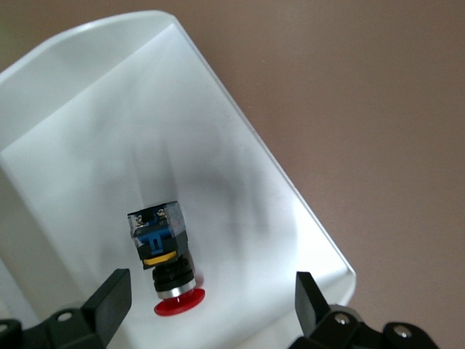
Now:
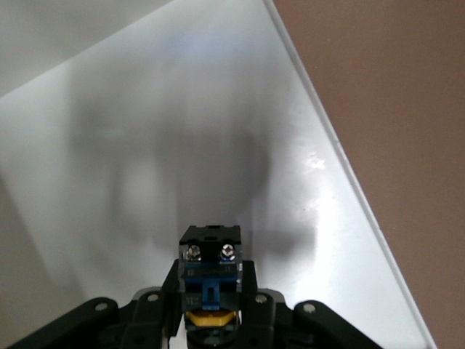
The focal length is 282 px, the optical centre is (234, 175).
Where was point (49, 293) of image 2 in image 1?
[62, 280]
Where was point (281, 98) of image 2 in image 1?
[210, 111]
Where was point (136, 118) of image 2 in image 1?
[113, 141]
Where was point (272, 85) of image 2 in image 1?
[203, 104]
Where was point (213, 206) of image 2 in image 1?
[175, 194]
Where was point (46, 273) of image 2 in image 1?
[59, 265]
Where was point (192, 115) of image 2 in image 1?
[152, 133]
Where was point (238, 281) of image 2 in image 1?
moved
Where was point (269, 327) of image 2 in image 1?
on the gripper
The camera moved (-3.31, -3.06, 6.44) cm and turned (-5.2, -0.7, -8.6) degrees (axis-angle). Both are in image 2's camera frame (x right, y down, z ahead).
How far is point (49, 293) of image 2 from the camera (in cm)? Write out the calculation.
Match in image 1: (62, 280)
Lens distortion: small
Without the rotation = (62, 280) rotated by (5.2, 0.7, 8.6) degrees = (59, 226)
Parallax in y = 226 - 293 = -67 px
Pixels from centre = 226 - 175 = 51 px
Depth = (focal length * move down - pixels from centre * move ahead) / parallax = (282 * (-3.06) - 51 * 6.44) / (-67) = (-862.92 - 328.44) / (-67) = -1191.36 / (-67) = 17.8 cm
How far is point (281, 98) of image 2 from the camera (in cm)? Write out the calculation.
Match in image 1: (210, 111)
Lens distortion: small
Without the rotation = (210, 111) rotated by (5.2, 0.7, 8.6) degrees = (225, 81)
Parallax in x = 225 - 281 = -56 px
Pixels from centre = 225 - 234 = -9 px
Depth = (focal length * move right - pixels from centre * move ahead) / parallax = (282 * (-3.31) - (-9) * 6.44) / (-56) = (-933.42 - (-57.96)) / (-56) = -875.46 / (-56) = 15.6 cm
